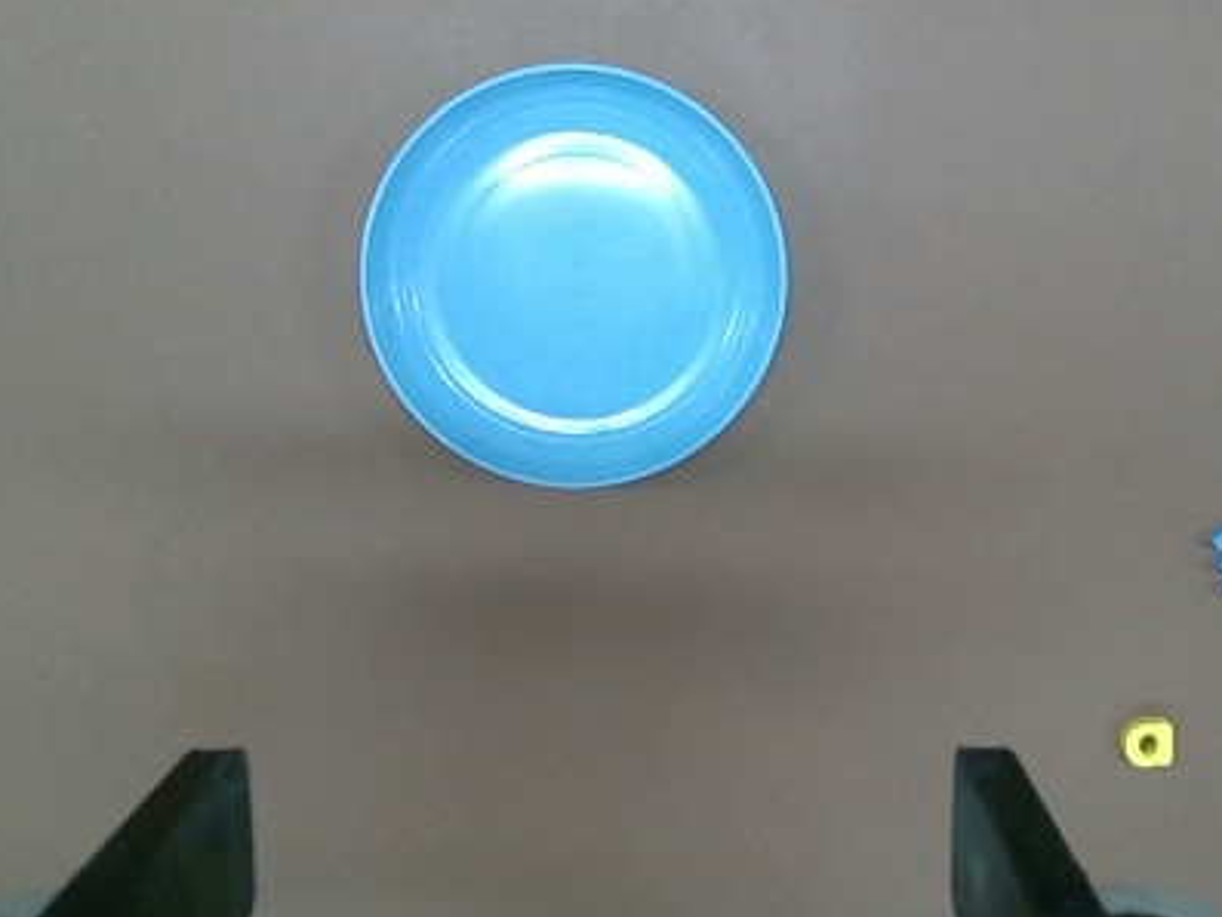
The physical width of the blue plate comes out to 7.7 in.
